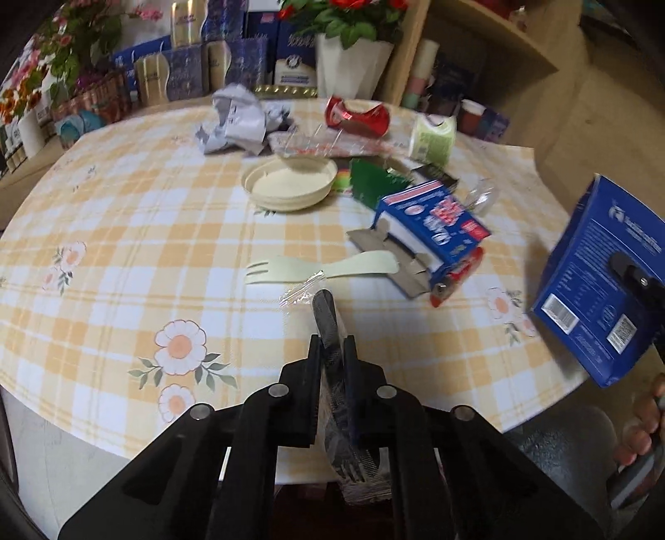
(1) need distance the green cup seen at (x=432, y=137) to the checked tablecloth seen at (x=125, y=233)
I need it in mm. Use a full sentence.
Solution: A string stretched from the green cup seen at (x=432, y=137) to the checked tablecloth seen at (x=125, y=233) would measure 369 millimeters.
(2) Which object, the crushed red can seen at (x=358, y=116) or the green cup seen at (x=432, y=137), has more distance to the camera? Use a full sentence.
Solution: Seen from the camera, of the crushed red can seen at (x=358, y=116) and the green cup seen at (x=432, y=137) the further one is the crushed red can.
(3) How far does the surface at (x=307, y=261) lie from the point of view of this shot? I need it in mm. Use a full sentence.
Solution: Relative to the camera, the surface at (x=307, y=261) sits at a depth of 195 millimeters.
(4) Estimate the distance from the camera to the cream fork seen at (x=316, y=270). I need it in mm. Use a full sentence.
Solution: The cream fork seen at (x=316, y=270) appears at a camera distance of 191 millimeters.
